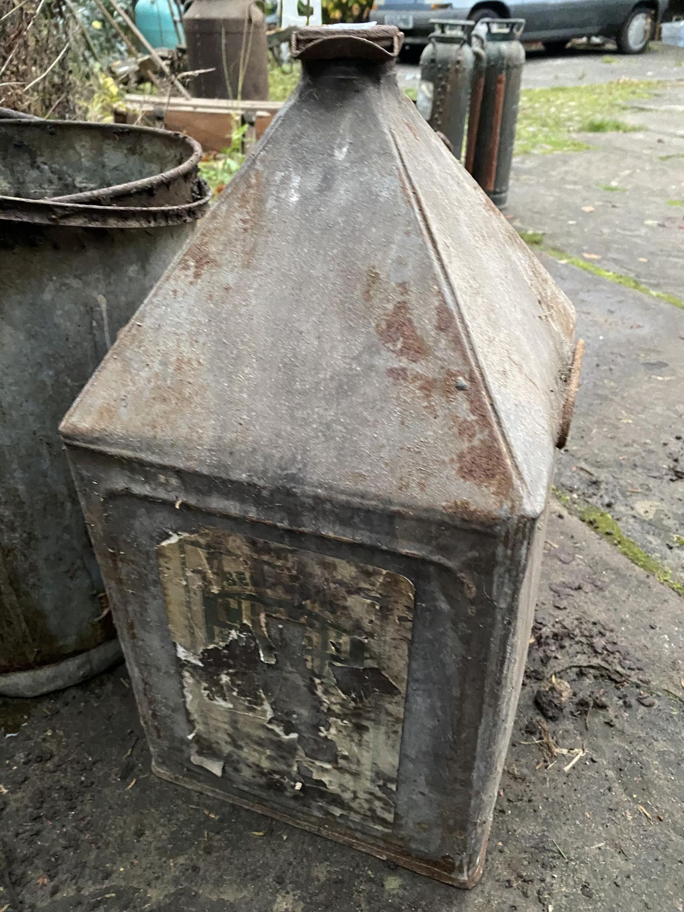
real length of the rusty fuel can at 336,473?
A. 92.7 centimetres
B. 45.9 centimetres
C. 131.7 centimetres
D. 65.2 centimetres
B
Quick check: width of the peeling paper label?
A. 16.3 centimetres
B. 4.3 centimetres
C. 8.3 centimetres
D. 31.8 centimetres
A
What's the actual width across the rusty fuel can at 336,473?
A. 73.0 centimetres
B. 44.6 centimetres
C. 27.2 centimetres
C
Farther one, the peeling paper label or the rusty fuel can at 336,473?
A. the peeling paper label
B. the rusty fuel can
A
